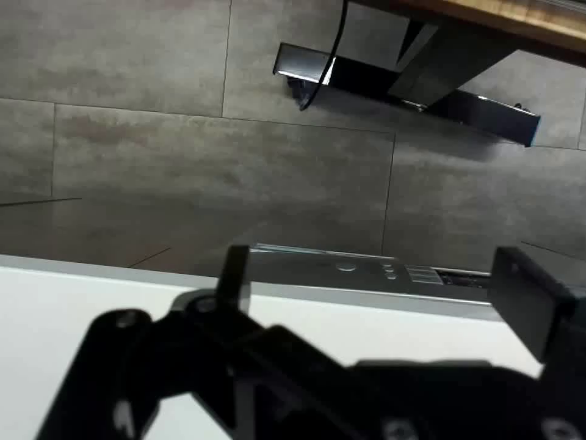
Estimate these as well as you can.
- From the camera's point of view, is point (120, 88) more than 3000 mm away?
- No
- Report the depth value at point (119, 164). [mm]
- About 1177 mm
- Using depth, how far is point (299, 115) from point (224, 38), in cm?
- About 27.1 cm
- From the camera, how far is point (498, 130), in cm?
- About 108.3 cm
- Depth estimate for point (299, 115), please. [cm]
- About 114.4 cm
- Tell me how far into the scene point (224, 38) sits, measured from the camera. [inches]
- About 44.6 in
